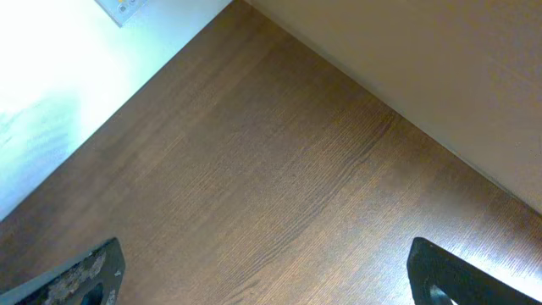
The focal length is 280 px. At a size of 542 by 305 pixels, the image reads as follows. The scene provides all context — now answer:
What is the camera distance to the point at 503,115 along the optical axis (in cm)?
32.8

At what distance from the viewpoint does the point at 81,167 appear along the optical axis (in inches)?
20.59

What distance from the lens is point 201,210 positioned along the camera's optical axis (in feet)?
1.565

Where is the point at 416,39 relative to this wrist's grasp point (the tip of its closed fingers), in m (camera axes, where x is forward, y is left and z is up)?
(0.242, -0.182, 0.173)

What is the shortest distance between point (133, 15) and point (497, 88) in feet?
1.697

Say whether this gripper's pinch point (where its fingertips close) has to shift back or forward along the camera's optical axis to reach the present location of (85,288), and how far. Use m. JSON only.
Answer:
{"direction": "back", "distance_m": 0.020}

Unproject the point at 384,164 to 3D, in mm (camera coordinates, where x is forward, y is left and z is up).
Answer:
(463, -197, -22)

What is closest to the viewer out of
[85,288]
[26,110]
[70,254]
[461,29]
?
[85,288]

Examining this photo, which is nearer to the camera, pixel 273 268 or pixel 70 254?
pixel 273 268

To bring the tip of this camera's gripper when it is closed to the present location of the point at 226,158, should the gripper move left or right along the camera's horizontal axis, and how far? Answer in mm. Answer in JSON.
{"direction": "left", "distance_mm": 75}

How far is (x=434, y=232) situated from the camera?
1.405 feet

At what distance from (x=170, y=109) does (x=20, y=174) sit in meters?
0.281

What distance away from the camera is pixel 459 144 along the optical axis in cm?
42.9

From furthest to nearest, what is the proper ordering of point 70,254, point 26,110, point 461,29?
1. point 70,254
2. point 26,110
3. point 461,29

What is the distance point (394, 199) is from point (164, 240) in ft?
1.286

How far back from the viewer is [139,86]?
55.0 centimetres

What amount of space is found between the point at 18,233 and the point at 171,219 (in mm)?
296

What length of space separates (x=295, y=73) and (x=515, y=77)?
32.5 centimetres

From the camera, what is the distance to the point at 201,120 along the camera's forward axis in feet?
1.708

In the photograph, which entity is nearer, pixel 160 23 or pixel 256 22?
pixel 160 23

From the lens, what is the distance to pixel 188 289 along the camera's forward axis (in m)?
0.446

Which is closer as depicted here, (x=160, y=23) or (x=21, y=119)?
(x=21, y=119)

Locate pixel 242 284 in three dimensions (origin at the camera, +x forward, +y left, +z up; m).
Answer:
(0.439, 0.042, -0.213)

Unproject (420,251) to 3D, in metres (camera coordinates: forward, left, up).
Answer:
(0.088, -0.049, -0.032)

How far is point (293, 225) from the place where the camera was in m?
0.454

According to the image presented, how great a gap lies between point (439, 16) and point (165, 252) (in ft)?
1.667

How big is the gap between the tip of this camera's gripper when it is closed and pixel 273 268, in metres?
0.378
